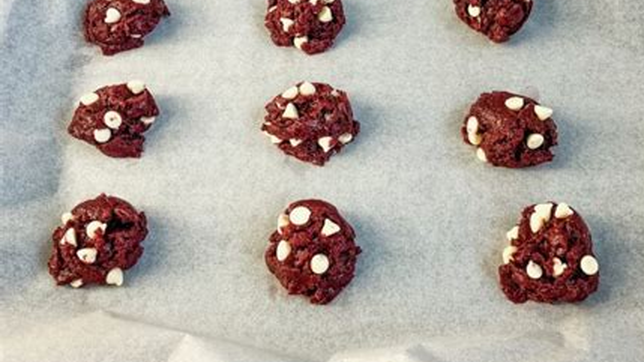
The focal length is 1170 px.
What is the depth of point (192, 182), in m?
0.563
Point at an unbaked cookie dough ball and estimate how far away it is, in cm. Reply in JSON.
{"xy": [312, 251], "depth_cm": 51.8}
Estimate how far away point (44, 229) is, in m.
0.543
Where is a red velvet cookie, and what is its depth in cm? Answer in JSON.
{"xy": [548, 257], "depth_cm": 51.6}
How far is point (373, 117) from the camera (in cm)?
58.1
